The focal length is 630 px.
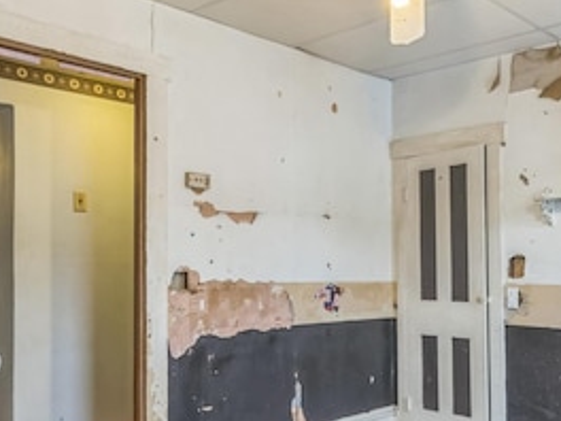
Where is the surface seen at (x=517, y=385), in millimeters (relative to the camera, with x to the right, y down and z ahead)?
(1394, 1032, 3466)

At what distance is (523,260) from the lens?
139 inches

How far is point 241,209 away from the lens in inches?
139

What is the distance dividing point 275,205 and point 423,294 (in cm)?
118

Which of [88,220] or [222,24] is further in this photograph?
[88,220]

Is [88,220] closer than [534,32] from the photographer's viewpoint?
No

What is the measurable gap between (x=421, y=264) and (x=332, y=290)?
0.65m

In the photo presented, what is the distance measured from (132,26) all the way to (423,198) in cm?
197

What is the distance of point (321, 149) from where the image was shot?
3975 mm

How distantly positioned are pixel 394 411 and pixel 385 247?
1.12 meters

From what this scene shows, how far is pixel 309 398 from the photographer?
3.71m

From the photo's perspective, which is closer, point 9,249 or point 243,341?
point 243,341

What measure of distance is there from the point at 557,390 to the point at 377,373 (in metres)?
1.22

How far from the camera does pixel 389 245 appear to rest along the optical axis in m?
4.27

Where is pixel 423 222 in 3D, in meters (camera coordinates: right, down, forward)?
(0.96, 0.08, 4.10)

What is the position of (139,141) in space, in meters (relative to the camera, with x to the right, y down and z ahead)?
(-0.64, -0.31, 3.28)

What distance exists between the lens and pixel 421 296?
4.07 meters

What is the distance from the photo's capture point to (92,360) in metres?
4.31

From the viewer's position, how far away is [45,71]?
14.1 feet

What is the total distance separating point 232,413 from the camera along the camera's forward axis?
337 cm

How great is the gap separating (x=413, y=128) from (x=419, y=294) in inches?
43.6
